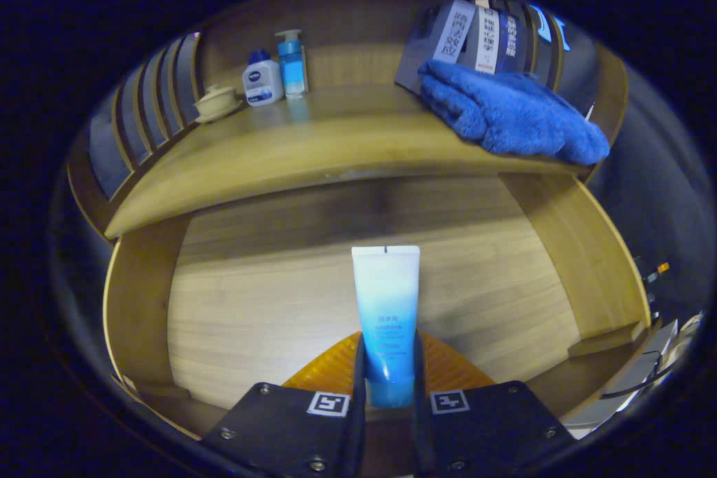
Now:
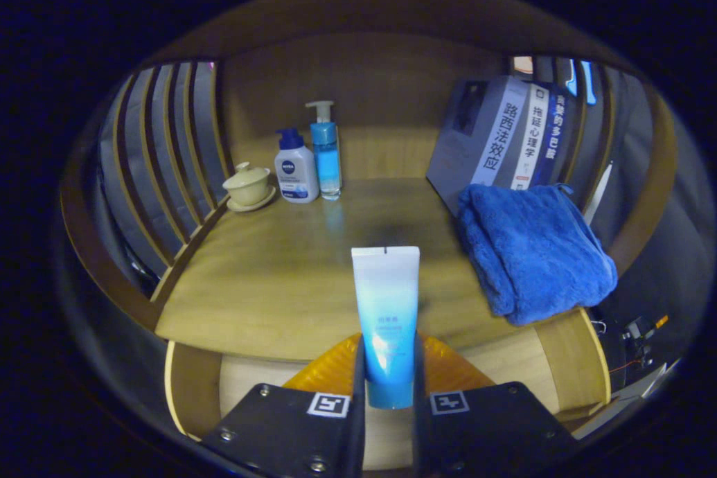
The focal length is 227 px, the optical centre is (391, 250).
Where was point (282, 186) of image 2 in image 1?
[248, 93]
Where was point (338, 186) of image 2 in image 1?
[303, 88]
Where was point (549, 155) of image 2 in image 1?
[509, 53]
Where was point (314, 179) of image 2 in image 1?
[279, 83]
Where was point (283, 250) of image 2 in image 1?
[241, 131]
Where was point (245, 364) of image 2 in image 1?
[198, 274]
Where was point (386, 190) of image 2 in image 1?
[350, 90]
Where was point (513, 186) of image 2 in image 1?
[477, 69]
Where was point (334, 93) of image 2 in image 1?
[303, 25]
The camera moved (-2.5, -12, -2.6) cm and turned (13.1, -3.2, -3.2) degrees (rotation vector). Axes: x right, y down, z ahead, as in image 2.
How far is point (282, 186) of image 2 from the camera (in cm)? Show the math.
In image 1: (248, 93)
Lens distortion: too large to triangulate
Depth by eye ~ 31.1 cm
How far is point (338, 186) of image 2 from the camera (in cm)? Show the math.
In image 1: (303, 88)
Lens distortion: too large to triangulate
Depth by eye ~ 34.6 cm
